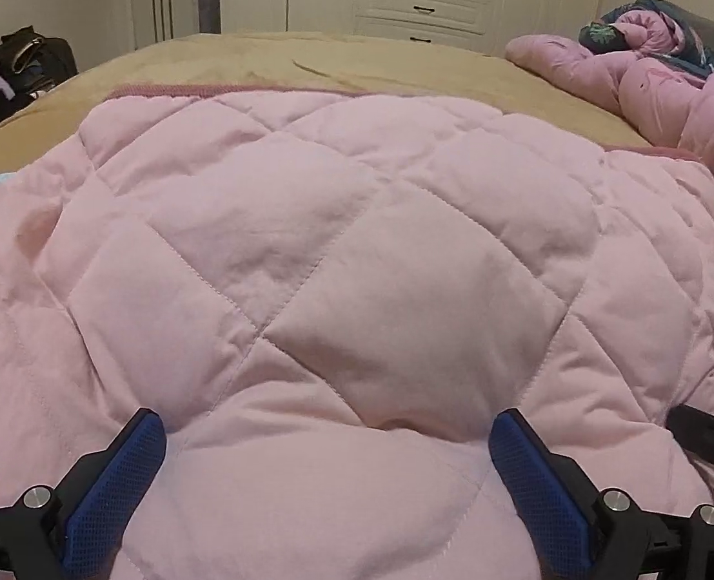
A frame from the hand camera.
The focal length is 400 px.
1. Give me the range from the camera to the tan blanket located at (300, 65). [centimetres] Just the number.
73
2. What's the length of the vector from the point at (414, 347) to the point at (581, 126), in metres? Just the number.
0.84
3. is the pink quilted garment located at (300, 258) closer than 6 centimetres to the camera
no
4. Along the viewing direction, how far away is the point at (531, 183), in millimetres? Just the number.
138
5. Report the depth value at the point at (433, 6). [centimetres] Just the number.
191
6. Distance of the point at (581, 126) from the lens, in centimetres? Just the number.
70
